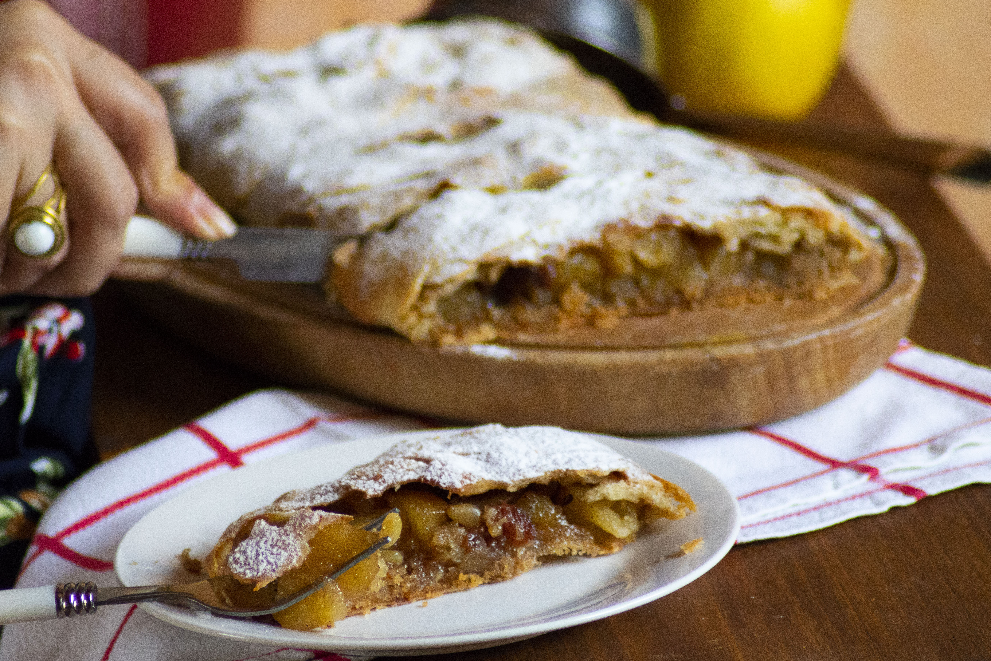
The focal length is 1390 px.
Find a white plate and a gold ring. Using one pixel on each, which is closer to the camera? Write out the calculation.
White plate: at (442, 613), depth: about 36.8 cm
Gold ring: at (39, 220), depth: about 43.6 cm
Depths: 36.8 < 43.6
Answer: white plate
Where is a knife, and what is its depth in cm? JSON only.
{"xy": [241, 248], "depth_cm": 51.7}
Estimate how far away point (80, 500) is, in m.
0.432
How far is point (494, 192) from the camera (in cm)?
53.4
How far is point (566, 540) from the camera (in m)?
0.386
